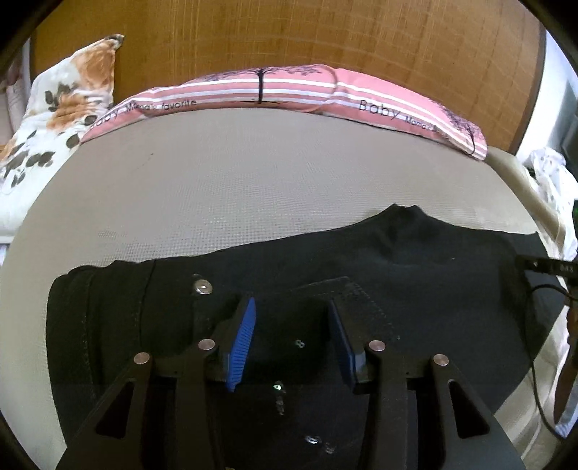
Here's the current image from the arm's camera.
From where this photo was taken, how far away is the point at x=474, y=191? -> 12.7 in
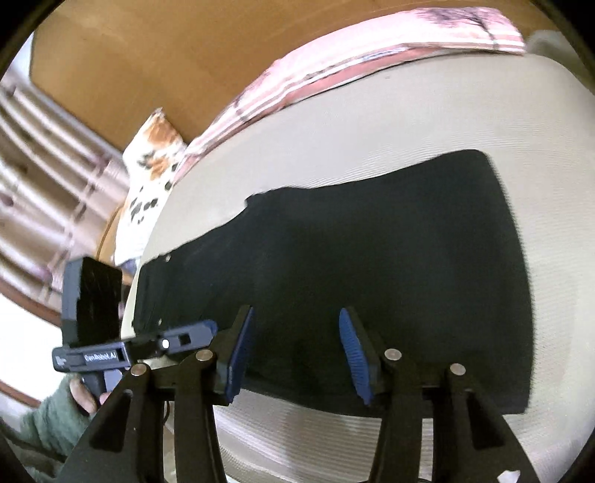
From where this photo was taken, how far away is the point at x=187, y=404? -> 1.9 in
